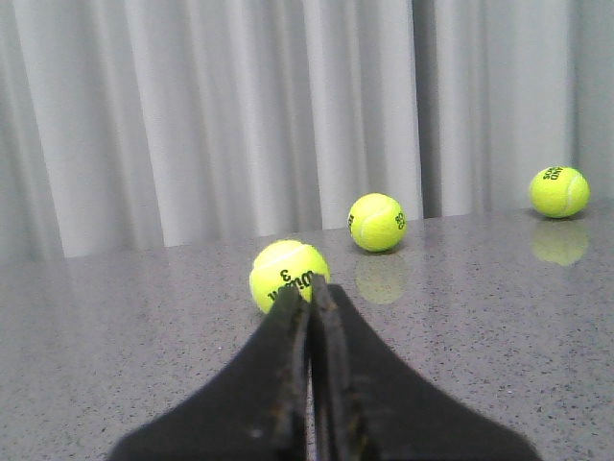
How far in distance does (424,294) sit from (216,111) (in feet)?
1.319

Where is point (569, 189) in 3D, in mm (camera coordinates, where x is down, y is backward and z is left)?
(-24, -577, -318)

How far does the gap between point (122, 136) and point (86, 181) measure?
81mm

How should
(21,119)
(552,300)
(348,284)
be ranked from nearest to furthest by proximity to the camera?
1. (552,300)
2. (348,284)
3. (21,119)

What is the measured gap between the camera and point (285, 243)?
1.341 ft

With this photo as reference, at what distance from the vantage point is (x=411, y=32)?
624mm

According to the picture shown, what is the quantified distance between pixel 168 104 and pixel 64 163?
6.46 inches

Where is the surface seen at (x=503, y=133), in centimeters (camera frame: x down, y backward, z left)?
(-10.8, -67.8, -28.0)

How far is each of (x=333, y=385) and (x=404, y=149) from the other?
605 millimetres

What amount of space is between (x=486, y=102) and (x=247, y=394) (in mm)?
681

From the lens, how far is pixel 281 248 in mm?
401

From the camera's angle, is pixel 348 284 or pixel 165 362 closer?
pixel 165 362

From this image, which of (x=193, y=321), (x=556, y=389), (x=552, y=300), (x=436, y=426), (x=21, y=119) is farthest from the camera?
(x=21, y=119)

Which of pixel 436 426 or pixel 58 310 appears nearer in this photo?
pixel 436 426

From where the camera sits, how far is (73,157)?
656mm

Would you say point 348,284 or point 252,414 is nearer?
point 252,414

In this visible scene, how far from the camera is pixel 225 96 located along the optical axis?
0.660 metres

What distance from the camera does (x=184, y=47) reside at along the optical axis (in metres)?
0.653

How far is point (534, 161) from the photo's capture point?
26.59 inches

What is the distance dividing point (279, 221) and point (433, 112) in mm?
268

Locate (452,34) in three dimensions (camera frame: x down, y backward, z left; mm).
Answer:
(-231, -626, -191)

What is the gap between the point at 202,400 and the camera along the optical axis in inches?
2.68

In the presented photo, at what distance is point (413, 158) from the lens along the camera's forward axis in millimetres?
661
